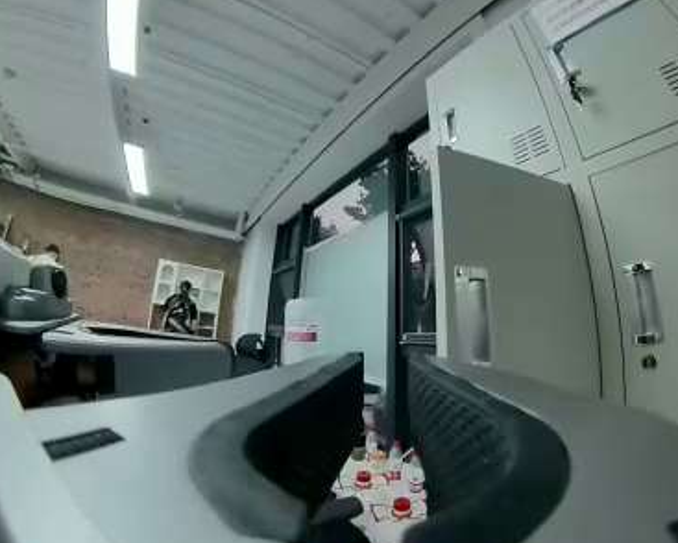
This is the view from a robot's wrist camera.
Input: If I'm looking through this camera, how far away is the point at (329, 268)? Reply in plain English.
Output: The distance from the camera to the point at (329, 268) is 2.68 m.
Input: Please report the distance between the lens and the point at (353, 47). Reply in plain English.
Output: The point at (353, 47) appears at a camera distance of 1.51 m.
Input: What's the camera depth reading for the point at (569, 296)? Reply in plain English.
Output: The range from the camera to the point at (569, 296) is 0.28 m.
Input: Could you estimate how far the point at (298, 211) is from the camera? Reply in plain English.
Output: The point at (298, 211) appears at a camera distance of 3.64 m.
Input: Which is closer to where the photo was taken from, the point at (383, 294) or the point at (599, 259)? Reply in plain English.
Output: Checking the point at (383, 294) against the point at (599, 259), the one with less depth is the point at (599, 259).
